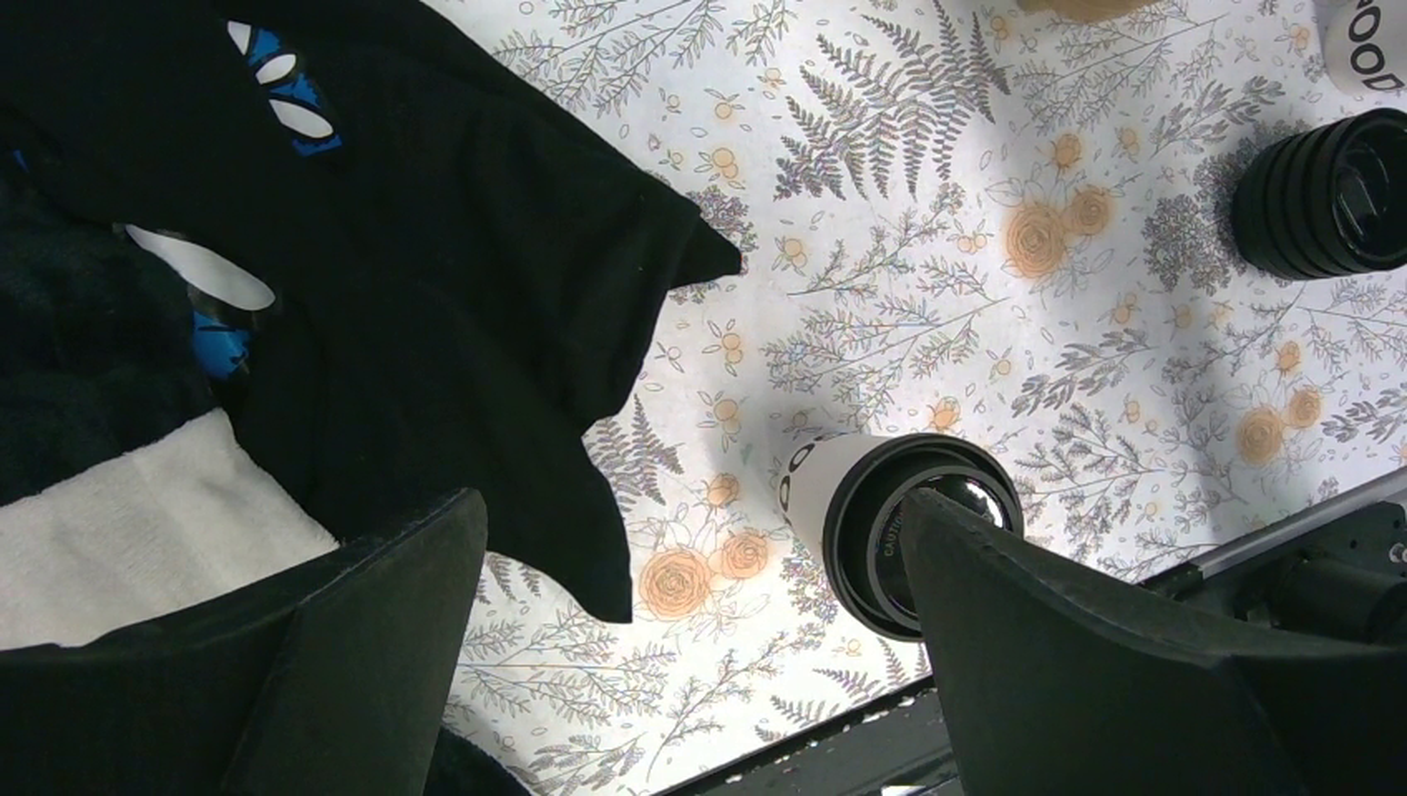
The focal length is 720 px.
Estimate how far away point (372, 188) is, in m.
0.29
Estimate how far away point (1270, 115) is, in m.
0.46
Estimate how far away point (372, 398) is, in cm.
29.8
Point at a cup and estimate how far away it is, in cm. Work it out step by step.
Position in the image: (851, 473)
Endpoints: (829, 577), (957, 440)
Span in pixels = sqrt((957 - 829)**2 + (577 - 440)**2) = 187 px
Actual span ~ 7.9 cm
Depth = focal length * actual span / span in pixels = 720 * 7.9 / 187 = 30.4 cm
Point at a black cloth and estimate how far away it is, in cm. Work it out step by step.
Position in the image: (472, 252)
Endpoints: (236, 422), (500, 66)
Span in pixels = sqrt((500 - 236)**2 + (422 - 66)**2) = 443 px
Actual span ~ 19.4 cm
Depth = focal length * actual span / span in pixels = 720 * 19.4 / 443 = 31.5 cm
